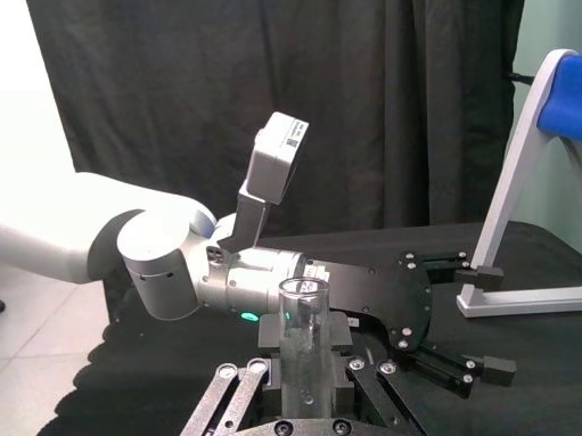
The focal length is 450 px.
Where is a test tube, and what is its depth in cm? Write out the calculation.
Pixel: (306, 379)
Edges: (280, 348), (329, 347)
Span in pixels = √((329 − 280)² + (348 − 347)²) = 49 px
Real span ≈ 1.6 cm
Distance from the camera = focal length × real span / span in pixels = 450 × 1.6 / 49 = 14.7 cm
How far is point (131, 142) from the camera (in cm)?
131.2
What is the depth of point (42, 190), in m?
0.411
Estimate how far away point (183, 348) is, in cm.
48.0
